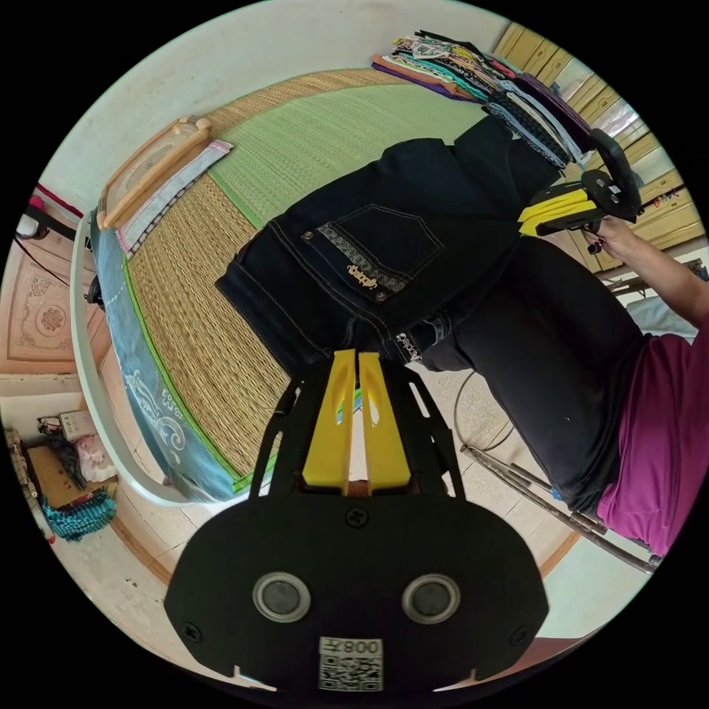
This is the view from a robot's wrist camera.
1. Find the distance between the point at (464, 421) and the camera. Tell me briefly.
The point at (464, 421) sits about 1083 mm away.
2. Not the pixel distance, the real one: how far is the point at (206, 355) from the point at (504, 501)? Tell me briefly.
That's roughly 1889 mm.
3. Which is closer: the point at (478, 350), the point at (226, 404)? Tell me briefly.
I'd say the point at (226, 404).
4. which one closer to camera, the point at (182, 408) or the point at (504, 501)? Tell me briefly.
That would be the point at (182, 408).
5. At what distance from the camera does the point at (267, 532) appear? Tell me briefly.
I'd say 42 mm.
